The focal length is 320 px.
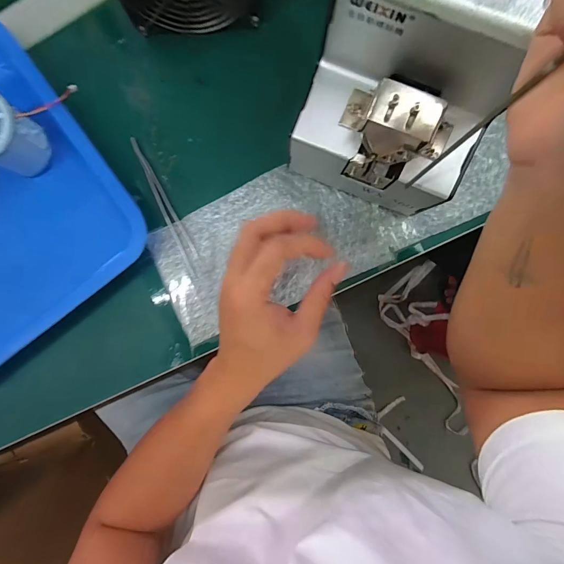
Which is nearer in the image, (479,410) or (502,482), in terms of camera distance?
(502,482)

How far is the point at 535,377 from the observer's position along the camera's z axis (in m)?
0.253

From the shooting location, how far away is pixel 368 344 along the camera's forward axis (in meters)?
1.123

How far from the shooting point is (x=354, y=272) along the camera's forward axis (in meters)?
0.322

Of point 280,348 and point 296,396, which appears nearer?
point 280,348

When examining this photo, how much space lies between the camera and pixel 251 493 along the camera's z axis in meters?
0.294

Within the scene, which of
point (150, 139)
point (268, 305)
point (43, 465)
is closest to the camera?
point (268, 305)

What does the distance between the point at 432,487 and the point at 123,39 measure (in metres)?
0.491

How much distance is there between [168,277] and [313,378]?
0.263 m

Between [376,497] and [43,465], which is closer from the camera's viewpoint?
[376,497]

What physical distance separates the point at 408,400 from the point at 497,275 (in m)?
0.963

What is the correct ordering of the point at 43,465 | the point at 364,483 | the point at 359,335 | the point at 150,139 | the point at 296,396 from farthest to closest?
1. the point at 359,335
2. the point at 43,465
3. the point at 296,396
4. the point at 150,139
5. the point at 364,483

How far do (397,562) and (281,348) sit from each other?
0.153 meters

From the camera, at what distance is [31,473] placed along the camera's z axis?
18.72 inches

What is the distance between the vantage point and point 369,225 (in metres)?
0.323

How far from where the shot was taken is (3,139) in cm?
25.9

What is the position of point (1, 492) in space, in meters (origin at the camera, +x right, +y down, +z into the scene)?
(-0.423, 0.317, 0.417)

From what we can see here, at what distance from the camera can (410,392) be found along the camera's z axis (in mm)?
1047

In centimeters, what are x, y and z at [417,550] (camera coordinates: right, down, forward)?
(8.7, 17.4, 20.1)

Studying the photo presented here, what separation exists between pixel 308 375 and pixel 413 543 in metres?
0.272

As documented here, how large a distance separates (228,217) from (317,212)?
0.086m

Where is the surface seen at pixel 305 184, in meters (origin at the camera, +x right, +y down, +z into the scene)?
(0.020, -0.089, 0.316)

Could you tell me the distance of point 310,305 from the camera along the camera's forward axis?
0.241 meters
